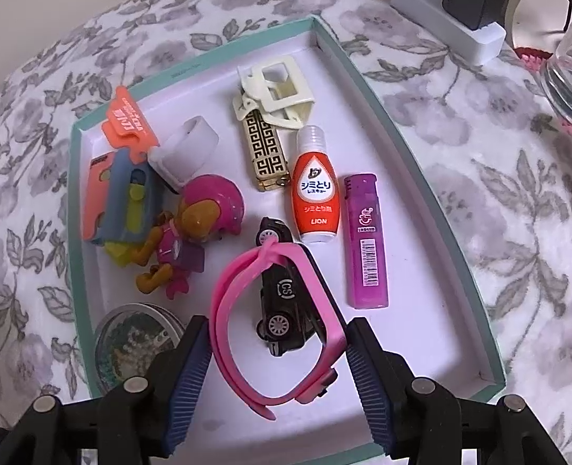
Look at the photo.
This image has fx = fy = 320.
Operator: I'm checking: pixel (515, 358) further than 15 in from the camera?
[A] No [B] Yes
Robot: A
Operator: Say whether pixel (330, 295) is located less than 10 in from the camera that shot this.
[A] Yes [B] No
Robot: A
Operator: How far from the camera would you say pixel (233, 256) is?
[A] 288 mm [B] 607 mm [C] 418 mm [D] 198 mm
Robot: D
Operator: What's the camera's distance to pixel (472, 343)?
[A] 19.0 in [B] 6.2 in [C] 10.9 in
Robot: B
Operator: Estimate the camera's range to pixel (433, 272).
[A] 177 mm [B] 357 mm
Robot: A
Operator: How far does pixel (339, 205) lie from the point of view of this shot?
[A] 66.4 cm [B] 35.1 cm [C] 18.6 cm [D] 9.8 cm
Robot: C
